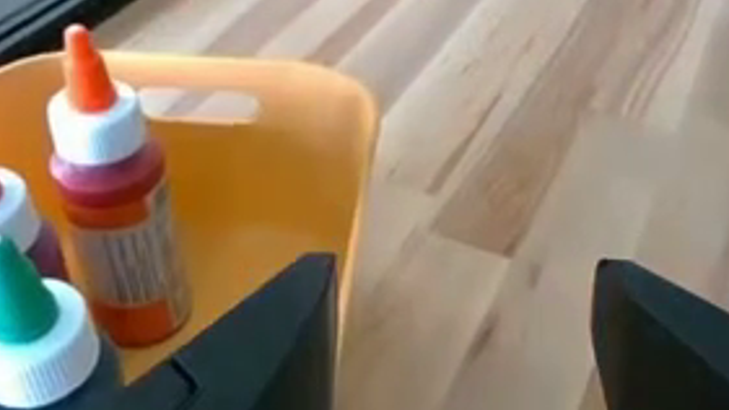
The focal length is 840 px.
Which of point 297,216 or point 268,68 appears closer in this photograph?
point 268,68

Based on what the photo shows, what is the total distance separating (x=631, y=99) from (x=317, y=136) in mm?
198

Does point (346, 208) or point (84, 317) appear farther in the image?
point (346, 208)

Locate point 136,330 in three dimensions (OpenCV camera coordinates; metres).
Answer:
(-0.080, 0.044, 0.304)

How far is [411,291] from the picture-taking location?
33.7 cm

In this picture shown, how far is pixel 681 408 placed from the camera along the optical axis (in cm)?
8.3

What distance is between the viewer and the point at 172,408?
68 millimetres

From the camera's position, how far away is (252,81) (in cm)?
31.6

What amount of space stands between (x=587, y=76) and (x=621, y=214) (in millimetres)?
112

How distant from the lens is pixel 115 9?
0.508 m

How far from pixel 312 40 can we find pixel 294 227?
0.171 metres

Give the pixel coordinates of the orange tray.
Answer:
[271,94]

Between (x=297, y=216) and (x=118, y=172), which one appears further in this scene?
(x=297, y=216)

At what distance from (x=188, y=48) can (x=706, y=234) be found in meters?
0.295

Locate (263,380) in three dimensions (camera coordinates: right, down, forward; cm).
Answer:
(-0.8, 1.5, 7.2)

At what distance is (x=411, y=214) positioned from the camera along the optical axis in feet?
1.219

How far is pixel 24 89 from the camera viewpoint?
0.315 metres

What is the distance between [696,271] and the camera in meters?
0.342
